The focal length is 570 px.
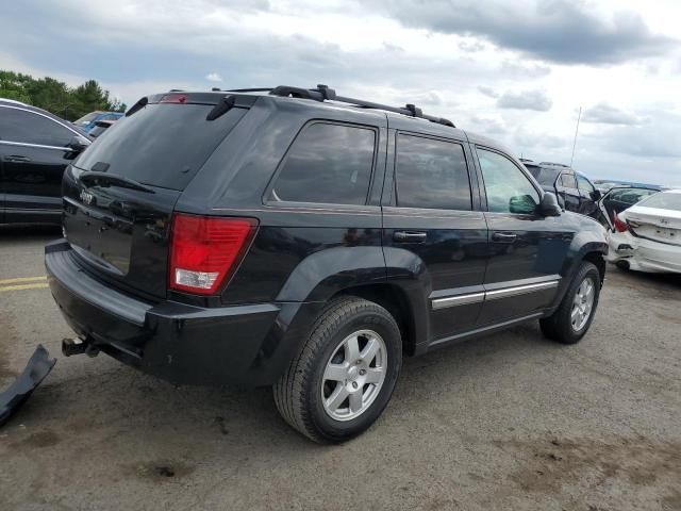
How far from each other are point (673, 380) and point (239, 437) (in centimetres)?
350

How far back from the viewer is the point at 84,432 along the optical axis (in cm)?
292

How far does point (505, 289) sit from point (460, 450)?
1.32 meters

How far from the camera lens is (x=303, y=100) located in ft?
9.56

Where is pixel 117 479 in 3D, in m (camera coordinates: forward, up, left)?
(2.57, -1.02, 1.01)

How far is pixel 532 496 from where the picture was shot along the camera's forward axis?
276 centimetres

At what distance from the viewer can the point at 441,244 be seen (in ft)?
11.0

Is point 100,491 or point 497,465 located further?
point 497,465

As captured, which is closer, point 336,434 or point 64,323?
point 336,434

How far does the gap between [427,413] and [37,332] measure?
9.38 ft

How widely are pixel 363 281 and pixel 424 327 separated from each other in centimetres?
68

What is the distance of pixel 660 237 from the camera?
25.8 feet

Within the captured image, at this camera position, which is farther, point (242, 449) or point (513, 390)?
point (513, 390)

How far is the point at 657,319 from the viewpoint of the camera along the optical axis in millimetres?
6289

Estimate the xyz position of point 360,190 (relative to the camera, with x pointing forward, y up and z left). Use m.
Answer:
(3.02, 0.35, -0.10)

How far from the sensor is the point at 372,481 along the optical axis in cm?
274

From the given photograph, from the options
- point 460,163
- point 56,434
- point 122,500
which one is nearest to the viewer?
point 122,500

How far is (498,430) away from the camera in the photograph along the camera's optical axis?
338 centimetres

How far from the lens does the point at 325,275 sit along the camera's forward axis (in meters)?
2.72

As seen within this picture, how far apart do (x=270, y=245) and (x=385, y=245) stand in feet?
2.40

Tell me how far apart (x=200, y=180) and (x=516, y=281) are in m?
2.52

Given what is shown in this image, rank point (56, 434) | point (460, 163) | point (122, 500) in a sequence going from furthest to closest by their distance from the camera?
point (460, 163), point (56, 434), point (122, 500)

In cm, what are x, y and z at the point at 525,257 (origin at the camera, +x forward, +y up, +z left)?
(414, -1, -135)
